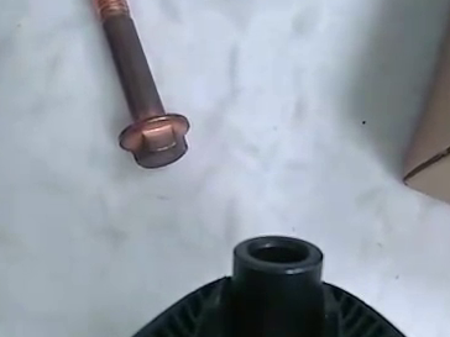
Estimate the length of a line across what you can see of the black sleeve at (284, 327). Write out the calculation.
Actual span ≈ 2.3 cm
Opposite edges: (221, 327), (325, 327)
Span in the image = 325 - 221 = 104 px
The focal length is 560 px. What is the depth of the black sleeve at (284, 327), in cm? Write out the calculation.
Distance = focal length · actual span / span in the image = 560 · 2.3 / 104 = 12.4 cm
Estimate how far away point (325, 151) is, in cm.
17.8
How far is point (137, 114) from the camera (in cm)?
16.1
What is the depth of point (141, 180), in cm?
16.8
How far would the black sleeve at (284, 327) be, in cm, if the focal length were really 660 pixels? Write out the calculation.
Distance = focal length · actual span / span in the image = 660 · 2.3 / 104 = 14.6 cm
